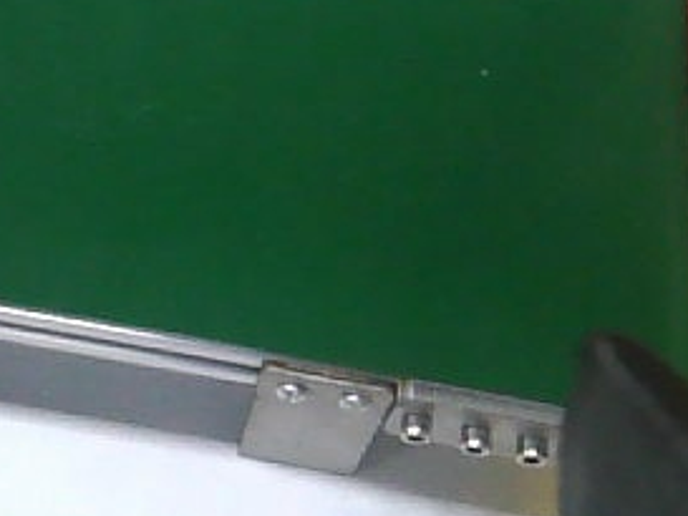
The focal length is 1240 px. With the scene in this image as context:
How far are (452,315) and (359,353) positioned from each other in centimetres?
2.6

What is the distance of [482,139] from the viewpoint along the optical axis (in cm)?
34.2

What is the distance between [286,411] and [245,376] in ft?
0.062

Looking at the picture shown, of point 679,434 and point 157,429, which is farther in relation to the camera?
point 157,429

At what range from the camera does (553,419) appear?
309 mm

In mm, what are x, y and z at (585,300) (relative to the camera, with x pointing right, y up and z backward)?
(60, -10, -326)

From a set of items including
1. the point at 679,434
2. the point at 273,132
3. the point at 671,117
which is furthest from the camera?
the point at 671,117

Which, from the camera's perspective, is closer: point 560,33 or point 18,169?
point 18,169

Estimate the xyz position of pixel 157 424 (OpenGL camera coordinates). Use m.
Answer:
(-0.053, -0.047, -0.356)

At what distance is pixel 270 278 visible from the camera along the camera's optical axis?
31.4 centimetres

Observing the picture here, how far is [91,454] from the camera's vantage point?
357mm

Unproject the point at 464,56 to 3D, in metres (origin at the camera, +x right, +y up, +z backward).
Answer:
(0.034, 0.057, -0.353)

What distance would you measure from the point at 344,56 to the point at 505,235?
6.7 centimetres

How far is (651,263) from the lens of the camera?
0.334 metres

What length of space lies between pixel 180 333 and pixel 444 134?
92 mm

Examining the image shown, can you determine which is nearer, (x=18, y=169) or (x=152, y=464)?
(x=18, y=169)

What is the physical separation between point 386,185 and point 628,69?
82 millimetres

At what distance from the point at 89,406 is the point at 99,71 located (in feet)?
0.308

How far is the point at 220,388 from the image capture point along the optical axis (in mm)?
320

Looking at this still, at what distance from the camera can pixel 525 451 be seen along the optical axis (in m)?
0.316

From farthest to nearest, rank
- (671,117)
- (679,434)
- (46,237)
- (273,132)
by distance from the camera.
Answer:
(671,117)
(273,132)
(46,237)
(679,434)

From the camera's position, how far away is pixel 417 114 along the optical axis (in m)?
0.342

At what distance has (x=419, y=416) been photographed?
1.029 ft
